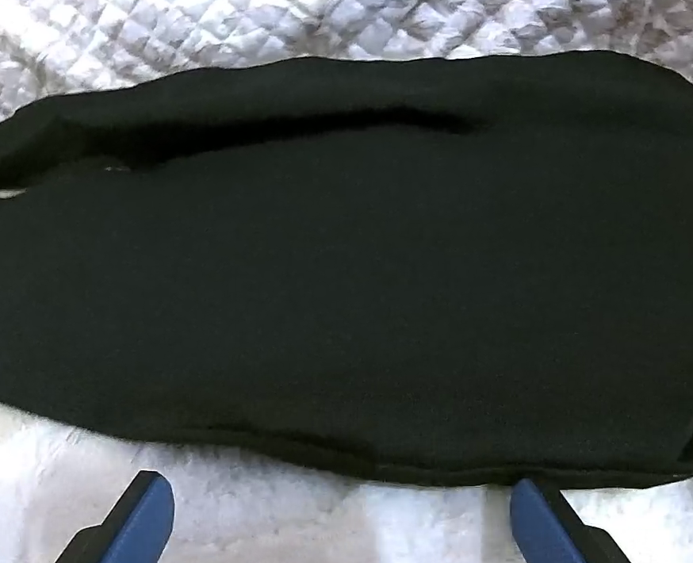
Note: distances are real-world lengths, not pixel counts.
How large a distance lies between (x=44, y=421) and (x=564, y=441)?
6.45 inches

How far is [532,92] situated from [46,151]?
12.77 inches

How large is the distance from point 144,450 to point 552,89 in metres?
0.263

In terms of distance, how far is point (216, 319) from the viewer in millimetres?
157

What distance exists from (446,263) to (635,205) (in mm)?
89

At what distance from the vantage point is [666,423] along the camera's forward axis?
103 mm

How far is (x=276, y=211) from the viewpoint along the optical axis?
203mm

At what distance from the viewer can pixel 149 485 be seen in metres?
0.095

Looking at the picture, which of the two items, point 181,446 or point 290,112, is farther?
point 290,112

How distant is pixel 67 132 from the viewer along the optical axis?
295mm

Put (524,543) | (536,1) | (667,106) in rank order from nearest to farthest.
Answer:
1. (524,543)
2. (667,106)
3. (536,1)

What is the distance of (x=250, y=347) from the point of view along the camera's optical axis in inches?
5.78

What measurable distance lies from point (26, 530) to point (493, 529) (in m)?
0.135

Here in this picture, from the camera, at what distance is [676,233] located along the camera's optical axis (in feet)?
0.518

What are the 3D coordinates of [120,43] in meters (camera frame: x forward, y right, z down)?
(0.414, -0.223, -0.249)

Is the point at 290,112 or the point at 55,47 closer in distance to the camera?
the point at 290,112

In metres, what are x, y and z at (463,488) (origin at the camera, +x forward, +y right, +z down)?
(0.115, 0.031, 0.052)

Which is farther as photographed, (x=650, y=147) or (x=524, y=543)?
(x=650, y=147)

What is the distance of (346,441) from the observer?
11.6cm

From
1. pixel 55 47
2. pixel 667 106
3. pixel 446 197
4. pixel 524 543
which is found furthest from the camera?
pixel 55 47

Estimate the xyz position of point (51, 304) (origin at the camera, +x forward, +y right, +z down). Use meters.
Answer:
(0.178, -0.123, 0.006)

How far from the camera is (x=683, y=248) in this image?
151 mm

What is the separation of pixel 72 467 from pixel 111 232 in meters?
0.121
